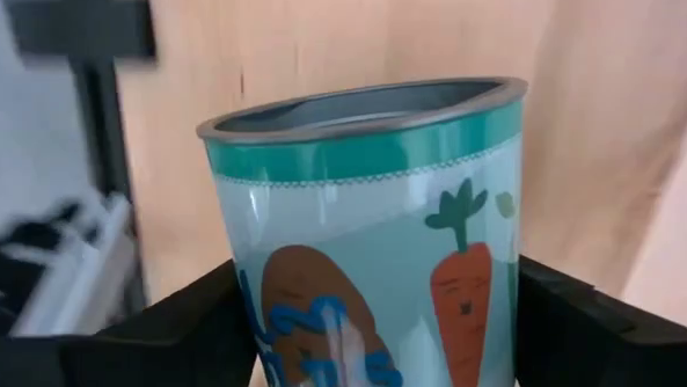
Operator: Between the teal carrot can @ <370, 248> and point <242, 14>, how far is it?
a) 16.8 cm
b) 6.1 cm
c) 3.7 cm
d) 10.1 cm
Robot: d)
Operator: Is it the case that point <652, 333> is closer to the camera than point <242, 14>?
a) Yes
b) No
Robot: a)
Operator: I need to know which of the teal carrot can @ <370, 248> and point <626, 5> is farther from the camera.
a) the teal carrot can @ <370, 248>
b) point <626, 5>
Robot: b)
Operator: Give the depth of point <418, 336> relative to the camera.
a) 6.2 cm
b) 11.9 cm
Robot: a)
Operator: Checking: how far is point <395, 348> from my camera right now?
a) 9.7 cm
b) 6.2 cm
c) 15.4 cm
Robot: b)
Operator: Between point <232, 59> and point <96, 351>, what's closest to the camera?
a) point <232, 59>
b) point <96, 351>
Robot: b)
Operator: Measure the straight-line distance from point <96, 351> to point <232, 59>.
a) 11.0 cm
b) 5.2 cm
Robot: a)
